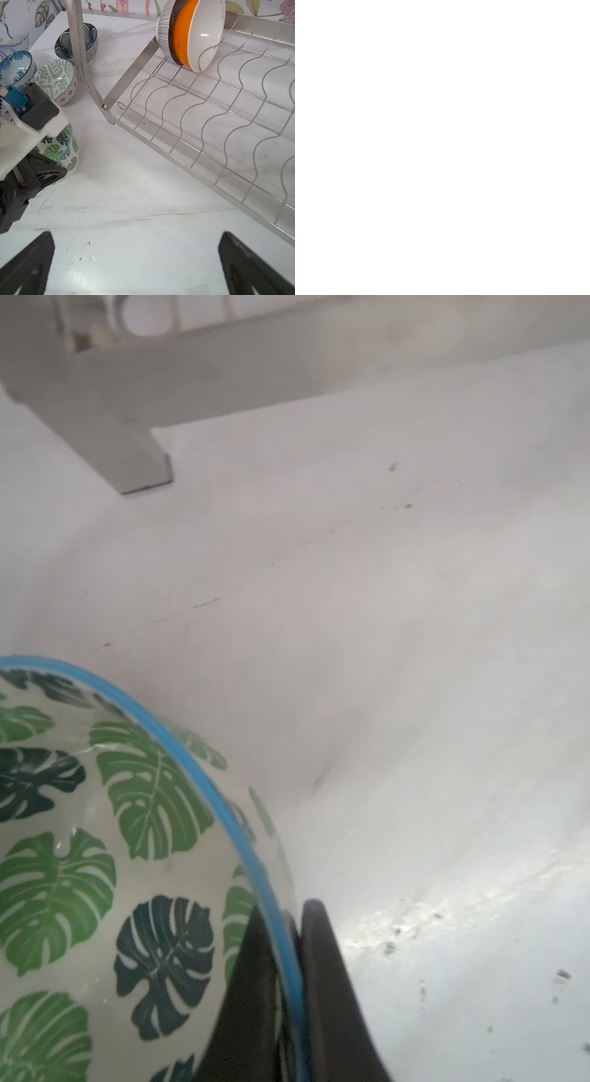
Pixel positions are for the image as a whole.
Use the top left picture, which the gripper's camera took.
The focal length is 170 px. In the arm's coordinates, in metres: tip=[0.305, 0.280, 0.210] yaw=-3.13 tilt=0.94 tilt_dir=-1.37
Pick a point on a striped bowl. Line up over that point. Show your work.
Striped bowl: at (165, 26)
Spot straight below the gripper: (163, 235)
Error right in the picture ≈ 0.036 m
Error up in the picture ≈ 0.291 m
Picture right, in the arm's axes = (cos(yaw), sin(yaw)) = (cos(-3.13), sin(-3.13)) = (-1.000, -0.012)
Picture up, in the arm's axes = (-sin(yaw), cos(yaw)) = (0.012, -1.000)
Move = error right · picture right + error up · picture up = 0.036 · (-1.000, -0.012) + 0.291 · (0.012, -1.000) = (-0.033, -0.291) m
New position = tip + move = (0.305, 0.280) + (-0.033, -0.291) = (0.272, -0.011) m
Length of the move = √((-0.033)² + (-0.291)²) = 0.293 m
Lined up to begin with (within 0.02 m)? 0.293 ≥ 0.02, so no
